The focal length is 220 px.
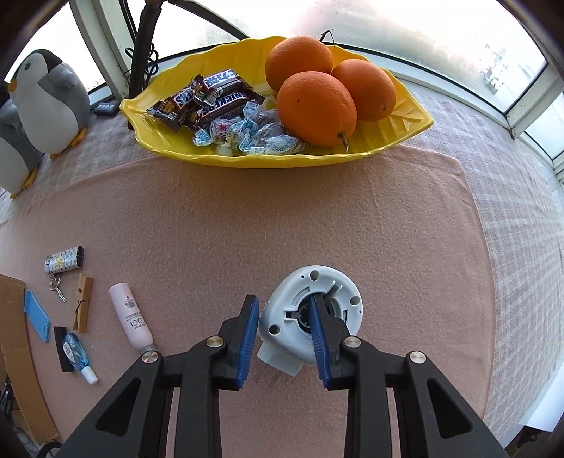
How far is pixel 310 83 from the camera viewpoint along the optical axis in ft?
0.435

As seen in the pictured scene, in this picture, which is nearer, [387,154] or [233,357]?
[233,357]

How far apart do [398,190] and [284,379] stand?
19.3cm

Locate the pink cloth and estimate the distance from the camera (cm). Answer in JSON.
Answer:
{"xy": [282, 218], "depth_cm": 17.2}

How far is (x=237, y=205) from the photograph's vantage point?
0.569 ft

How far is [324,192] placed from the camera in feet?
0.590

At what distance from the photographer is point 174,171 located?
7.11 inches

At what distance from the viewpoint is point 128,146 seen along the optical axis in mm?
192

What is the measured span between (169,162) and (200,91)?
7.8 centimetres

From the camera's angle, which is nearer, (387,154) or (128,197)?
(128,197)

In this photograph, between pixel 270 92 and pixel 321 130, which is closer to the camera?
pixel 321 130

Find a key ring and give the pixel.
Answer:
(56,282)

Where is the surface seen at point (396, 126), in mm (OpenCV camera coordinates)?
(118, -123, 180)

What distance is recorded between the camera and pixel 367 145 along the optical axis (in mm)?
183

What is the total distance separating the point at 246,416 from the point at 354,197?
0.667ft

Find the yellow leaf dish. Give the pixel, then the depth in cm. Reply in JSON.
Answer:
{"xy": [404, 126], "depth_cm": 17.3}

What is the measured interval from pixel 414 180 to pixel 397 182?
0.024 meters

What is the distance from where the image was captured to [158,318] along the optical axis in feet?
0.482

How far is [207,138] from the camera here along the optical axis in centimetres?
16.9

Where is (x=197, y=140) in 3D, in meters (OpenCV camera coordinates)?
(-0.072, -0.088, 0.160)
